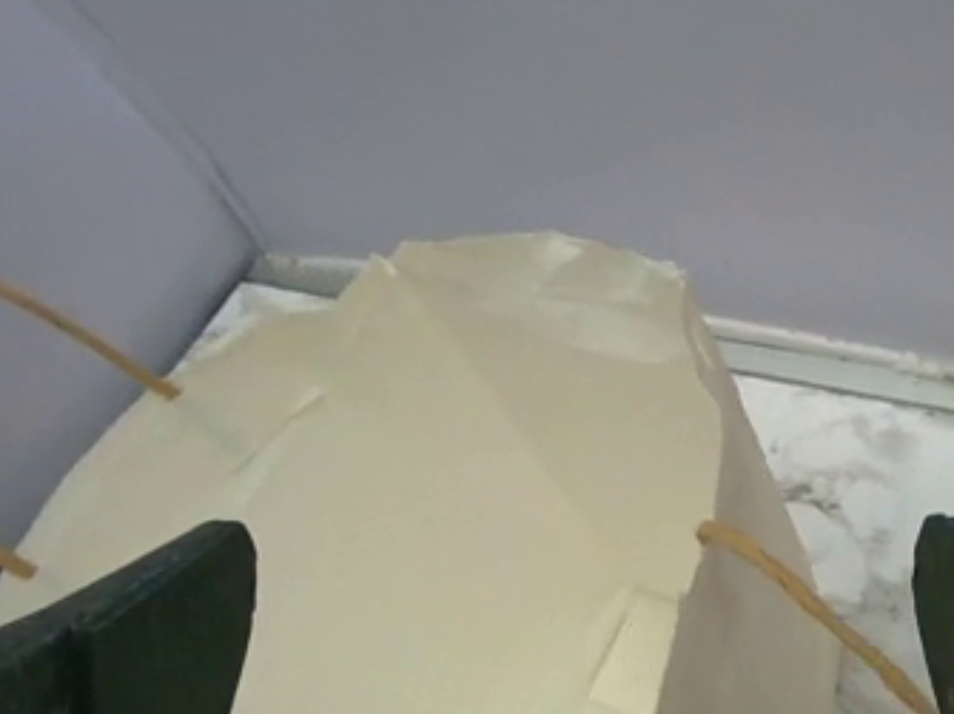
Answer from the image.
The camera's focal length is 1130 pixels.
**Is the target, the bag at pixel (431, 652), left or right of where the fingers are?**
Left.

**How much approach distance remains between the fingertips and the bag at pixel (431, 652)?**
13.7 cm.

